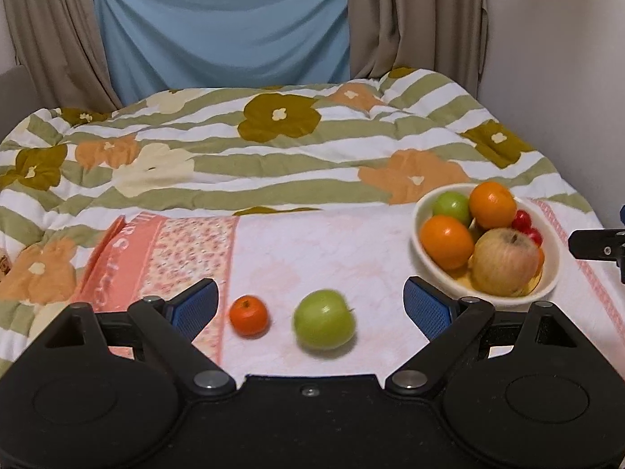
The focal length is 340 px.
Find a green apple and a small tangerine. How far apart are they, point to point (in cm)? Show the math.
Green apple: at (324, 319), depth: about 27.0 cm
Small tangerine: at (249, 316), depth: about 29.6 cm
Gap across the image: about 6.9 cm
Depth gap = 29.6 - 27.0 = 2.6 cm
Total distance = sqrt(gap across the image^2 + depth gap^2) = sqrt(6.9^2 + 2.6^2) = 7.4 cm
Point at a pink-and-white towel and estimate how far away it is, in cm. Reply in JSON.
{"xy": [316, 254], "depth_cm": 38.6}
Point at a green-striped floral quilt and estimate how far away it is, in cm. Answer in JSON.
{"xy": [271, 146], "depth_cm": 92.4}
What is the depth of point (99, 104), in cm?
128.0
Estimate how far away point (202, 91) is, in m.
1.165
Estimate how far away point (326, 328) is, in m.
0.268
